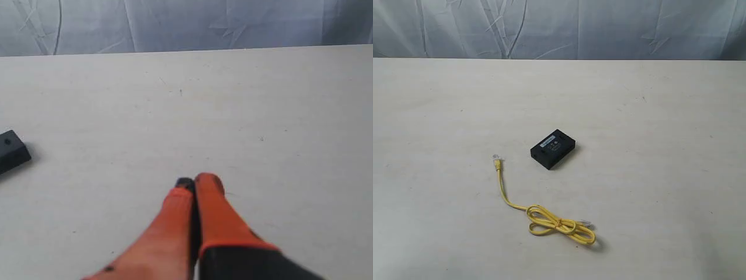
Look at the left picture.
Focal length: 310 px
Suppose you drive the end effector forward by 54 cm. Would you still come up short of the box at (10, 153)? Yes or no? No
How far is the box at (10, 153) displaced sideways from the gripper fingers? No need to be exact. 0.23 m to the left, approximately.
